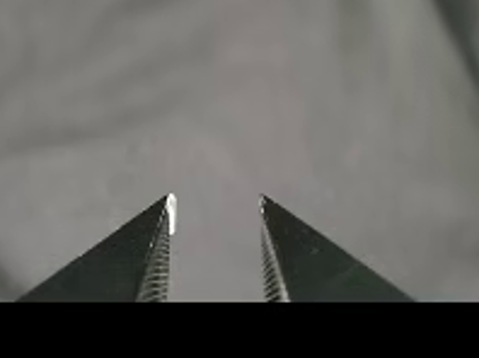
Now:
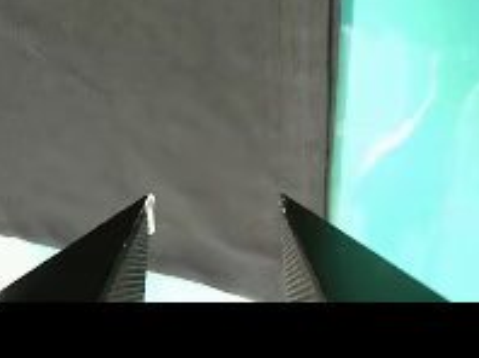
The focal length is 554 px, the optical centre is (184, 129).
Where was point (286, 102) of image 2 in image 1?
out of view
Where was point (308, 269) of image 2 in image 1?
on the gripper
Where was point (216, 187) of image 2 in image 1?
out of view
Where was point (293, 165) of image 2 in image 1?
out of view
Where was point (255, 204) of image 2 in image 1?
out of view
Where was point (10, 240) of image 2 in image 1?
out of view
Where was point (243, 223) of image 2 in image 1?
out of view
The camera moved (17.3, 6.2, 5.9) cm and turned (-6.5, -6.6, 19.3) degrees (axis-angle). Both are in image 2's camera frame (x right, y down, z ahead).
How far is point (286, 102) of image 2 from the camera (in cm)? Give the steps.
Match in image 1: out of view, so can't triangulate
Depth ≈ 27.6 cm
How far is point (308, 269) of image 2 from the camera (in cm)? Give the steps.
Match in image 1: it moves with the camera, so can't triangulate
Depth ≈ 12.9 cm
